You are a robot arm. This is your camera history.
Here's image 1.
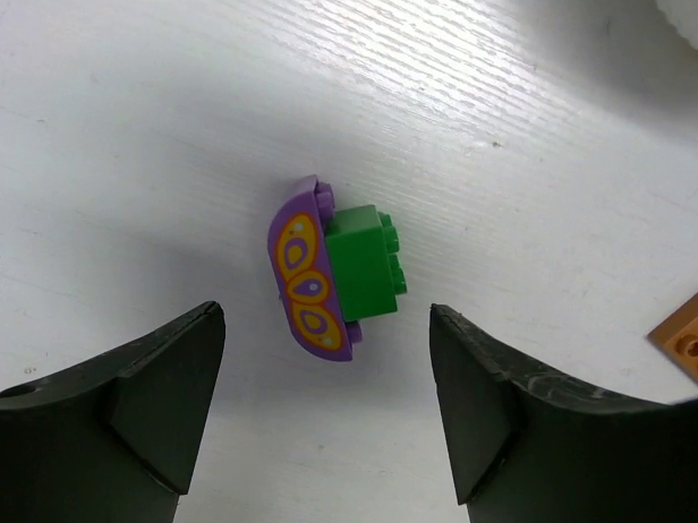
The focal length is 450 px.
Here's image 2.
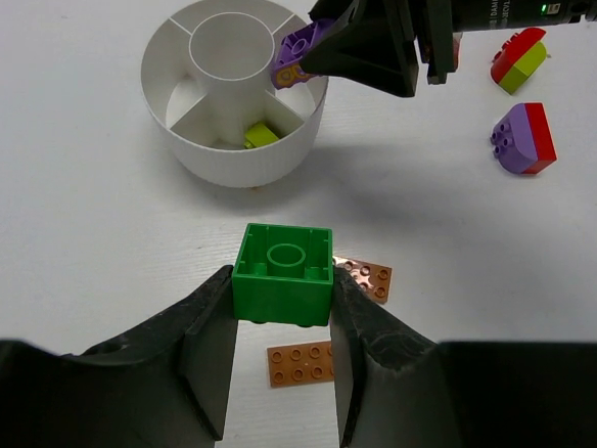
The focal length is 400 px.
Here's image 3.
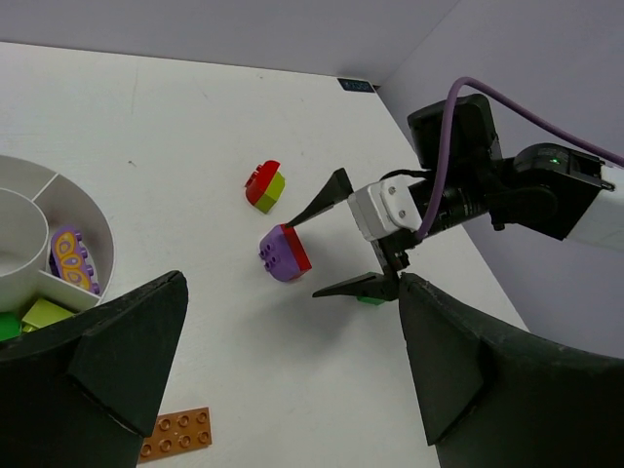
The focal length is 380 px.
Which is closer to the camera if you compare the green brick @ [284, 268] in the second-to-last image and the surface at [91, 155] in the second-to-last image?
The green brick @ [284, 268] in the second-to-last image.
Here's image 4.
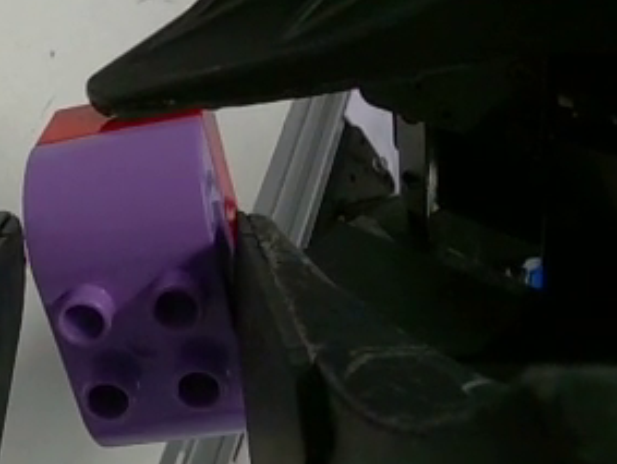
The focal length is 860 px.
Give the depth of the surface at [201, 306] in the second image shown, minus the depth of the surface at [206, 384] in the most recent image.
-5.7 centimeters.
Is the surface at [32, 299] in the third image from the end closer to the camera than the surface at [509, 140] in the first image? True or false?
False.
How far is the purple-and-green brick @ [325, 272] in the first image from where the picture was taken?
14.6 centimeters.
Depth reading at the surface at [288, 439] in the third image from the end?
32.3 centimeters.
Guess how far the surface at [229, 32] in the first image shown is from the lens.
15.0 centimeters.
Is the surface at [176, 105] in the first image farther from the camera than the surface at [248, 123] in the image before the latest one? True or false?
False.
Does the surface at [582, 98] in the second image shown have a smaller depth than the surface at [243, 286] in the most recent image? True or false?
False.
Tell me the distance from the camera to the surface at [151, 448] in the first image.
9.4 centimeters.
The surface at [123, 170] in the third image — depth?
42.1 centimeters.
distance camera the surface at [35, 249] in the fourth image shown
14.1 centimeters.
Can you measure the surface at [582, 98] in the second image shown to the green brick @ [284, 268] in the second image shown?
47.0 centimeters.
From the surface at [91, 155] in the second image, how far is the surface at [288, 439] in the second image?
31.7 centimeters.
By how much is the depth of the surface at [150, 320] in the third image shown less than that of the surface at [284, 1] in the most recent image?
5.4 centimeters.
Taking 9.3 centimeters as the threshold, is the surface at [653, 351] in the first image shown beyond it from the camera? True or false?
True.
